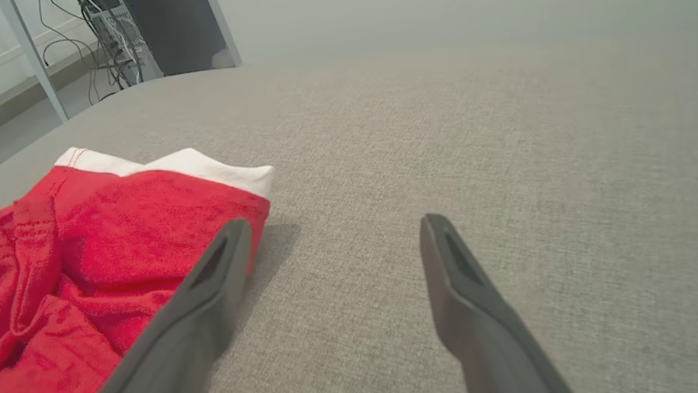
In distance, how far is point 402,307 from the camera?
0.605ft

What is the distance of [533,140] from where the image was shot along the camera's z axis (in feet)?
0.81

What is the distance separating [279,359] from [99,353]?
0.235 feet

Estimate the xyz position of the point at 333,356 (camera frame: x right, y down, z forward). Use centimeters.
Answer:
(-0.7, 6.7, 17.8)

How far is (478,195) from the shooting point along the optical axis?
0.22 m

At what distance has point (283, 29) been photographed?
843mm

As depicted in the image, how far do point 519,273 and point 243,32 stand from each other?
34.13 inches

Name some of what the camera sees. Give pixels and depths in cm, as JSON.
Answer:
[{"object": "garment", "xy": [66, 277], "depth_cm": 18.8}]

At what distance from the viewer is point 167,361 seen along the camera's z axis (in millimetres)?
70

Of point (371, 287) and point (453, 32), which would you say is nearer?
point (371, 287)

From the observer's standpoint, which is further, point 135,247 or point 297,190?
point 297,190

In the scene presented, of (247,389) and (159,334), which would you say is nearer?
(159,334)

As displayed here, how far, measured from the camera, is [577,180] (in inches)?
8.34

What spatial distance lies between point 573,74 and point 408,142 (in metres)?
0.13

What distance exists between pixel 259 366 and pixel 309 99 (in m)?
0.26

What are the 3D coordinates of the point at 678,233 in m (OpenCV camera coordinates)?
(0.135, 0.015, 0.176)

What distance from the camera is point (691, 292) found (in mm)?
157

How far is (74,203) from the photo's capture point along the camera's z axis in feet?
0.65
